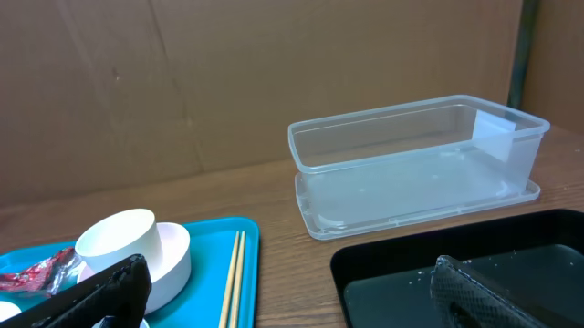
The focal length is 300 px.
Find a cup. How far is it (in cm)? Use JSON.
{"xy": [129, 223], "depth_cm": 33.5}
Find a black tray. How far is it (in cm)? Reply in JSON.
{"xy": [524, 249], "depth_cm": 32.1}
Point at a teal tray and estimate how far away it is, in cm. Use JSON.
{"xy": [193, 310], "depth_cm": 31.5}
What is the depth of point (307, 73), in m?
0.57
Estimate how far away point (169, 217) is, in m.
0.51
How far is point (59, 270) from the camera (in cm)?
36.2
